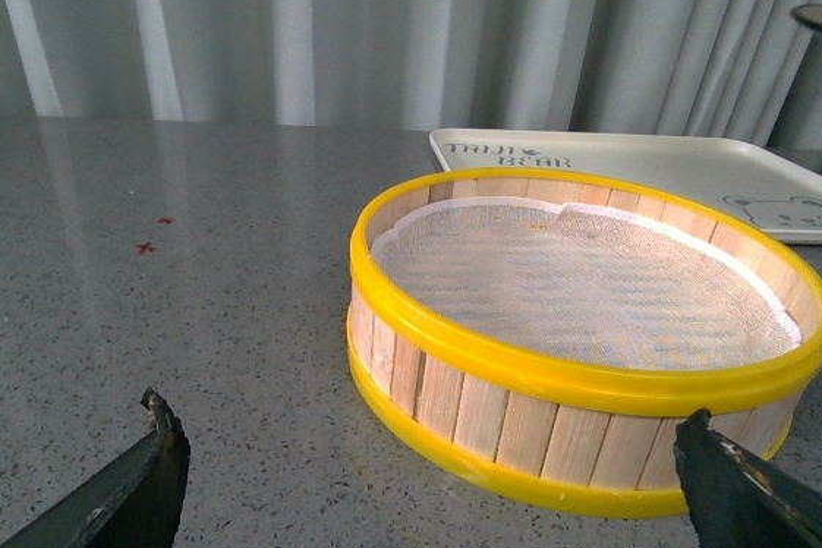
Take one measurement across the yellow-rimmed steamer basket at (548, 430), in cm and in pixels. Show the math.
Actual size ~ 17.9 cm
Edges: (352, 294), (802, 391)
Size in the image = sqrt((802 - 352)**2 + (391 - 294)**2) = 460 px
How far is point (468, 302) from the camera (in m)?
0.30
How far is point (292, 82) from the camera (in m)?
0.68
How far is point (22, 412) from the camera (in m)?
0.26
